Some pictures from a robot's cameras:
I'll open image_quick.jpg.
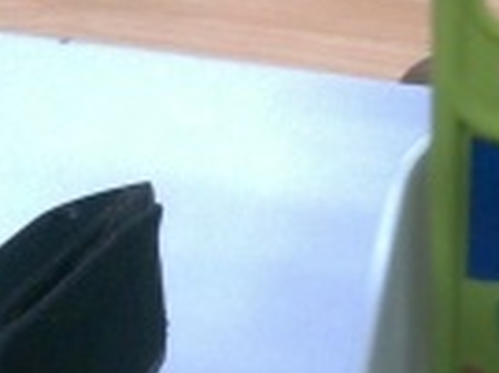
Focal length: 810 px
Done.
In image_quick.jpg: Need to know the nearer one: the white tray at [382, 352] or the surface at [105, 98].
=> white tray at [382, 352]
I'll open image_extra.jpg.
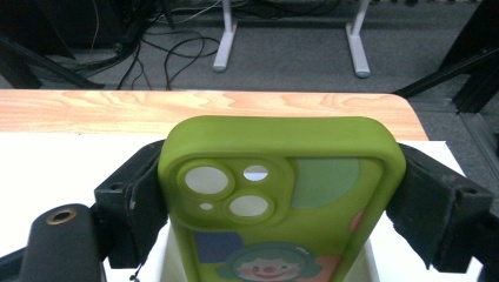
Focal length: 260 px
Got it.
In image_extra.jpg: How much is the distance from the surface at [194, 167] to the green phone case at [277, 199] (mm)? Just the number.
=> 27
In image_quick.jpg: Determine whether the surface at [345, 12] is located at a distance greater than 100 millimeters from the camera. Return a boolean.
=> True
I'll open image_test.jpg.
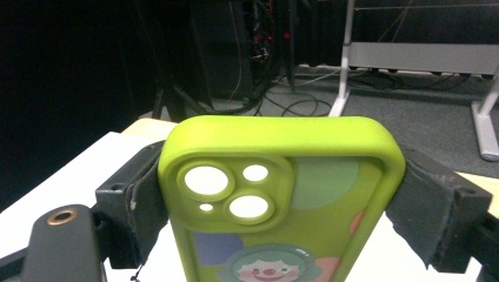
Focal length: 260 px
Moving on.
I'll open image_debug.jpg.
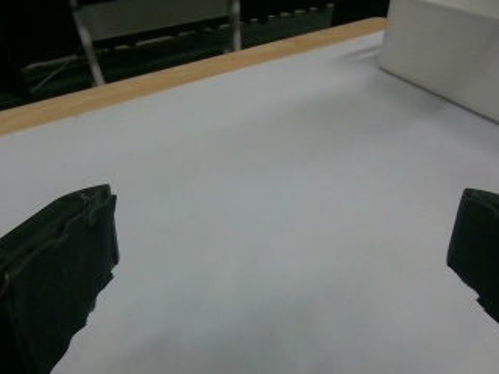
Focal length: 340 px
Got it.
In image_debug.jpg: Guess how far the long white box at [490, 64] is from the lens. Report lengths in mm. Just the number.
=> 334
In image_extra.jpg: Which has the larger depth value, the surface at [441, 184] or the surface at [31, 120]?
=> surface at [31, 120]
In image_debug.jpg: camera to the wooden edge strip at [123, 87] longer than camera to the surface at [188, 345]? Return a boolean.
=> True
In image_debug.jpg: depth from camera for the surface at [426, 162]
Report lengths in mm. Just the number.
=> 311
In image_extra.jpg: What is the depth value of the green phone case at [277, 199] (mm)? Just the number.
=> 78
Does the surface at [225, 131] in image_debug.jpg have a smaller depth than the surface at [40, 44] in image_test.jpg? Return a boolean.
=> True
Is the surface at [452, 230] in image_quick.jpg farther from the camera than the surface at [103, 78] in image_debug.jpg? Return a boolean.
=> False
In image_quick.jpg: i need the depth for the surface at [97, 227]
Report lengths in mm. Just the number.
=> 85
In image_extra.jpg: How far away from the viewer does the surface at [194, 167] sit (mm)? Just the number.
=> 71
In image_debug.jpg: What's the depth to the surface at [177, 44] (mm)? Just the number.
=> 2142
